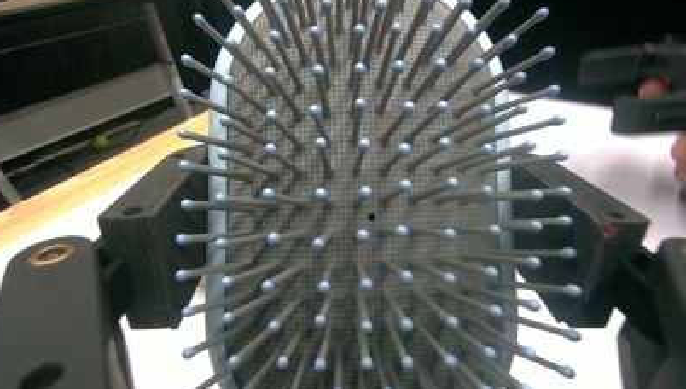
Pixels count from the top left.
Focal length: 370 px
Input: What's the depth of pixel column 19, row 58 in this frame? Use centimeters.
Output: 131.9 cm, roughly.
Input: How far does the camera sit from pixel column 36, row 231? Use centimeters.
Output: Approximately 32.5 cm.
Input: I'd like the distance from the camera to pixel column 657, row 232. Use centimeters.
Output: About 27.7 cm.
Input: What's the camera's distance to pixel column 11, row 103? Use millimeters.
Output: I'd say 1336 mm.
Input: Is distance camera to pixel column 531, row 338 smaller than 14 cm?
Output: No.
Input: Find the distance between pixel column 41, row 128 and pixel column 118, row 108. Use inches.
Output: Roughly 11.5 in in a straight line.
